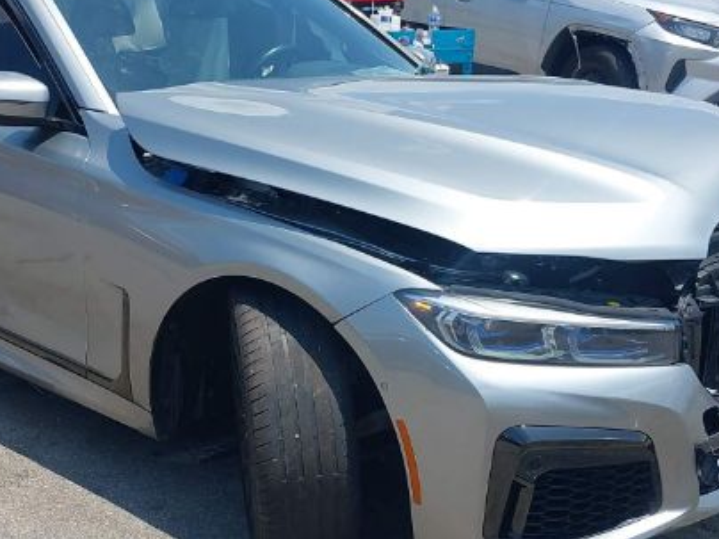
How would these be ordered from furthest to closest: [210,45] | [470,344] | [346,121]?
[210,45] > [346,121] > [470,344]

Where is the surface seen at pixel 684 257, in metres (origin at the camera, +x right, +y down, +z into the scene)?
(0.79, -0.03, 3.18)

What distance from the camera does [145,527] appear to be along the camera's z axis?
373cm

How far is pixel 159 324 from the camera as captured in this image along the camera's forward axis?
11.8ft

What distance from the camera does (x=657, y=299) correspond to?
325 centimetres

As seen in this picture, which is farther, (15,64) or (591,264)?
(15,64)

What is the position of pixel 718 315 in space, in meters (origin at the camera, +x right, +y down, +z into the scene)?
(0.91, 0.12, 3.34)

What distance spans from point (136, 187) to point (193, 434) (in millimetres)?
857

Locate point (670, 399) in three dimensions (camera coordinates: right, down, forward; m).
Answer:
(0.74, 0.31, 3.13)

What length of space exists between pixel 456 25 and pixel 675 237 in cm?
831

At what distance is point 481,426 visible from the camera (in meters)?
3.02

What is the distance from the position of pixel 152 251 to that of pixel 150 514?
83 cm

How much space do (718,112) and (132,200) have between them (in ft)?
6.13

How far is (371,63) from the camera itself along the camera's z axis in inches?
189

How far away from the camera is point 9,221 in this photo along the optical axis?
13.1 ft

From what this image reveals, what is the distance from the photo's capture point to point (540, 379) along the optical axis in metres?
3.03

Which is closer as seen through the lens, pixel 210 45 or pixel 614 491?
pixel 614 491

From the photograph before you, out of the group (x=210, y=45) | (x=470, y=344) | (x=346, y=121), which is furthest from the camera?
(x=210, y=45)

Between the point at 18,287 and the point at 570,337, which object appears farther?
the point at 18,287

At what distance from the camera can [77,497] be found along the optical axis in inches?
153

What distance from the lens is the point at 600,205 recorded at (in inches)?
126

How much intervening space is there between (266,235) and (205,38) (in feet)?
4.25

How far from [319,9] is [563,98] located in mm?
1233
